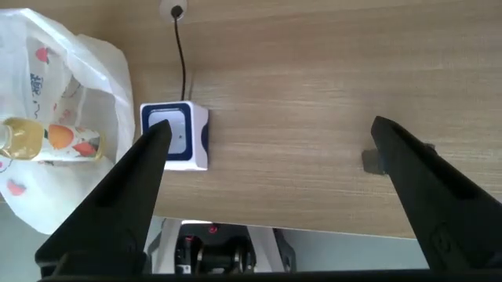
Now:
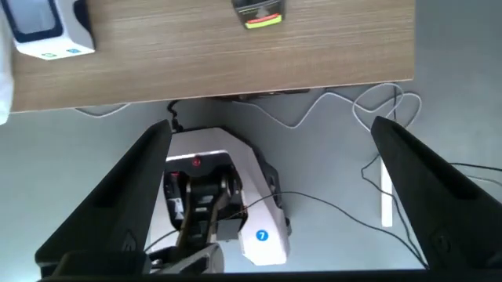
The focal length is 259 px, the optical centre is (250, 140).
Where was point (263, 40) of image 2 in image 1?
[383, 185]
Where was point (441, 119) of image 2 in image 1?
out of view
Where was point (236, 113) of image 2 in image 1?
hidden
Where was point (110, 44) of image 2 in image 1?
[224, 165]
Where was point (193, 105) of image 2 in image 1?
hidden
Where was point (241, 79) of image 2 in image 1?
[356, 221]
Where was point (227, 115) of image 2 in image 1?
hidden
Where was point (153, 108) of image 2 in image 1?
hidden
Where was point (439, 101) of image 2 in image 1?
out of view
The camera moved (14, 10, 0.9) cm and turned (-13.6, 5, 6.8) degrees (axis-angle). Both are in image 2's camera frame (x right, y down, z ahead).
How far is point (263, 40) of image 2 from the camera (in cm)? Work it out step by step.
In image 1: (383, 185)
Lens distortion: small
Corrected for the turn = (383, 185) rotated by (13.6, -5, -6.8) degrees = (355, 109)
Parallax in x = 355 − 263 = 92 px
Pixels from centre = 355 − 250 = 105 px
Depth = (focal length × move right − pixels from centre × move ahead) ÷ parallax = (259 × 14 − 105 × 0.9) ÷ 92 = (3626 − 94.5) ÷ 92 = 3531.5 ÷ 92 = 38.4 cm
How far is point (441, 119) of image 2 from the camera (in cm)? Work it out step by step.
In image 1: out of view, so can't triangulate
Depth by eye ≈ 103.9 cm
